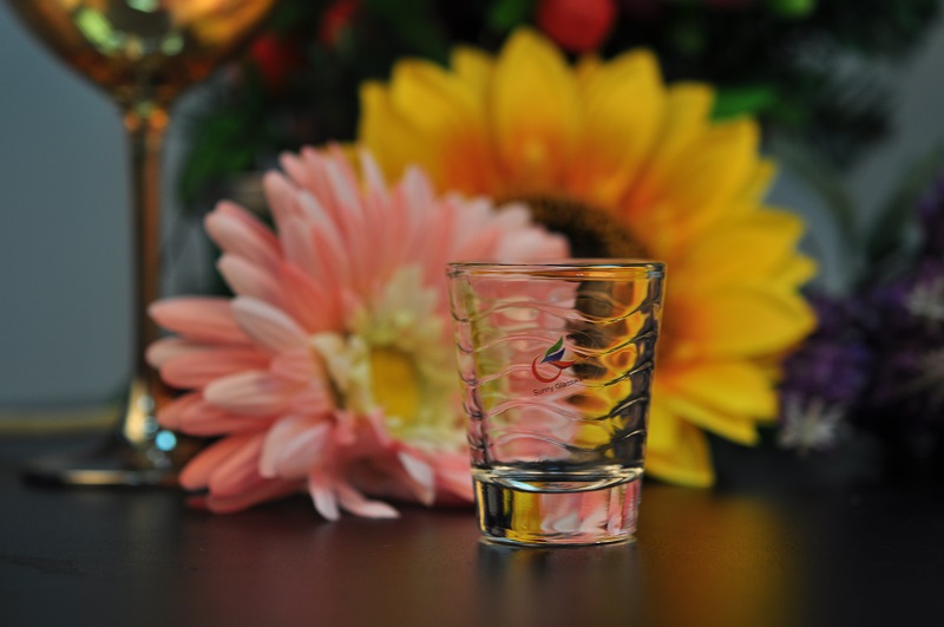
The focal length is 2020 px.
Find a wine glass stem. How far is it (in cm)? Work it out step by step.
Pixel: (145, 262)
Endpoints: (143, 444), (148, 104)
Size in pixels = sqrt((148 - 143)**2 + (444 - 104)**2) = 340 px
Actual size ~ 9.4 cm
Distance = focal length * actual size / size in pixels = 2020 * 9.4 / 340 = 55.8 cm
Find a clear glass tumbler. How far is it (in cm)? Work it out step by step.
Pixel: (557, 394)
Endpoints: (557, 265), (557, 543)
Size in pixels = 543 - 265 = 278 px
Actual size ~ 5.9 cm
Distance = focal length * actual size / size in pixels = 2020 * 5.9 / 278 = 42.9 cm
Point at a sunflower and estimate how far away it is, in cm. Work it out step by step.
Pixel: (624, 207)
Endpoints: (454, 51), (780, 359)
Size in pixels = sqrt((780 - 454)**2 + (359 - 51)**2) = 448 px
Actual size ~ 12.5 cm
Distance = focal length * actual size / size in pixels = 2020 * 12.5 / 448 = 56.4 cm
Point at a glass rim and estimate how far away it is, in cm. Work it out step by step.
Pixel: (557, 265)
Endpoints: (446, 267), (663, 265)
Size in pixels = sqrt((663 - 446)**2 + (267 - 265)**2) = 217 px
Actual size ~ 4.6 cm
Distance = focal length * actual size / size in pixels = 2020 * 4.6 / 217 = 42.8 cm
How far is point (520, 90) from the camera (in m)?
0.56
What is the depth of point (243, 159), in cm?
65.0
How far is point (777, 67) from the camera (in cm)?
63.7
